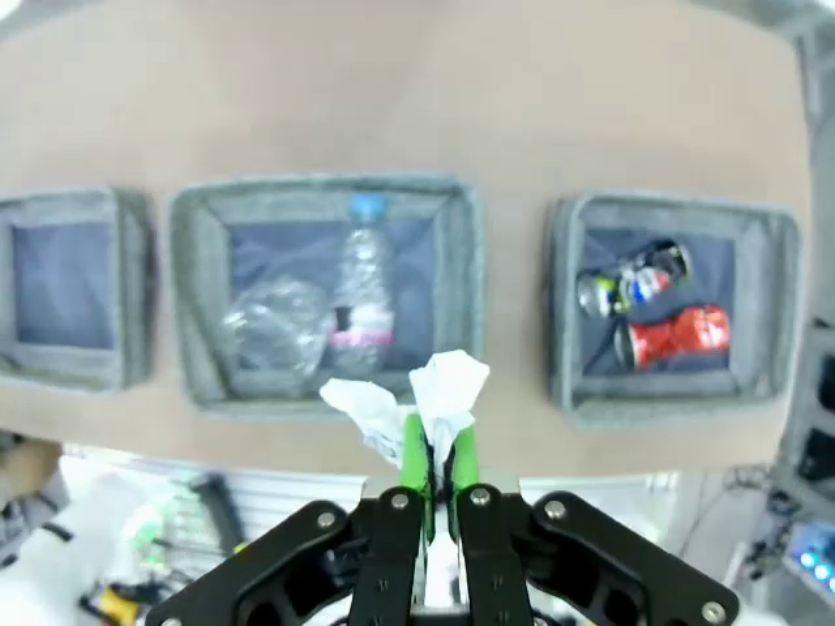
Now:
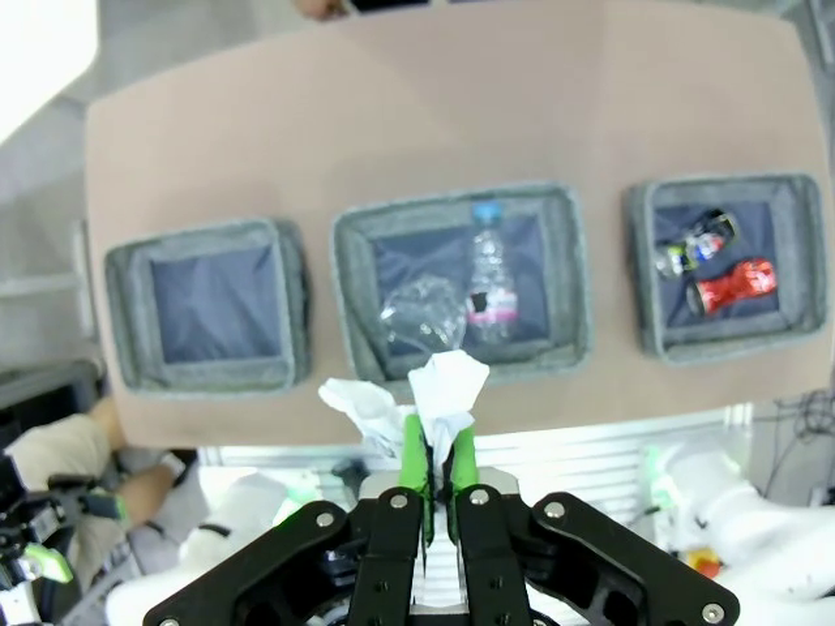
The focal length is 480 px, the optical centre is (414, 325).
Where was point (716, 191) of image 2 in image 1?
[671, 217]
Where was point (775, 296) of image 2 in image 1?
[726, 353]
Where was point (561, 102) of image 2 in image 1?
[488, 83]
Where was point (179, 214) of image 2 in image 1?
[45, 175]
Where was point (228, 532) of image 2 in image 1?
[71, 537]
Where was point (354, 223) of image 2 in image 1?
[209, 202]
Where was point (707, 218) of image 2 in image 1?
[654, 249]
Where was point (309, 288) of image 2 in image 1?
[156, 277]
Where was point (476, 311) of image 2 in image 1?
[339, 328]
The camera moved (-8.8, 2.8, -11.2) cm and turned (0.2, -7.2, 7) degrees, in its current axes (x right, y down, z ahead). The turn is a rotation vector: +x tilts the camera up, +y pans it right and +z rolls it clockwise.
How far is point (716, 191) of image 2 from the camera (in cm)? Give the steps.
Match in image 1: (671, 217)
Lens distortion: too large to triangulate
Estimated depth ≈ 53.4 cm
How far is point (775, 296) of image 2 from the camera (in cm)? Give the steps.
Match in image 1: (726, 353)
Lens distortion: too large to triangulate
Estimated depth ≈ 55.0 cm
